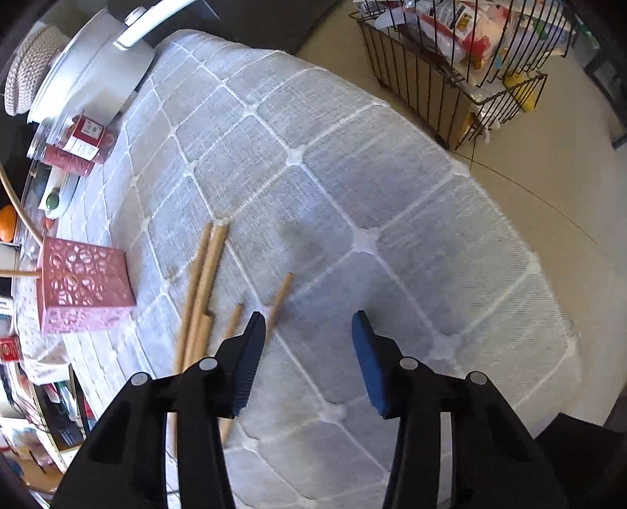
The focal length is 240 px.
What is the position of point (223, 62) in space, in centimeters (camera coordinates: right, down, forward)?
(-9.4, -21.6, 18.6)

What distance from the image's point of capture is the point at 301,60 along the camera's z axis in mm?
165

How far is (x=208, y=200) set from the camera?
0.544 ft

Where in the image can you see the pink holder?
(84, 286)

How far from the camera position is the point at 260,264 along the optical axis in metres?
0.145

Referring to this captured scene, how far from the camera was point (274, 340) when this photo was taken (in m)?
0.137

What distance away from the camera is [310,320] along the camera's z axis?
0.430 feet

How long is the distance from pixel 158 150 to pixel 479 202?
28.1cm

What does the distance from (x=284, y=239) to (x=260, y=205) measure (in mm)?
29

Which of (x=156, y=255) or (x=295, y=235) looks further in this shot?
(x=156, y=255)

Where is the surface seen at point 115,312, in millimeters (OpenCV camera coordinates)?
(-184, 51, 171)

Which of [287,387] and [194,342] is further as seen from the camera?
[194,342]

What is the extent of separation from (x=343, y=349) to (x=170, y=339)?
141 millimetres

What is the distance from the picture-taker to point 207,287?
15.6 centimetres

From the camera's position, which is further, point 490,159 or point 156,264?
point 490,159

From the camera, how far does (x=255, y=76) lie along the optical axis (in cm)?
16.8

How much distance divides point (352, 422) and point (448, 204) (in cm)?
13.4

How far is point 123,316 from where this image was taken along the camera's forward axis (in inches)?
7.38
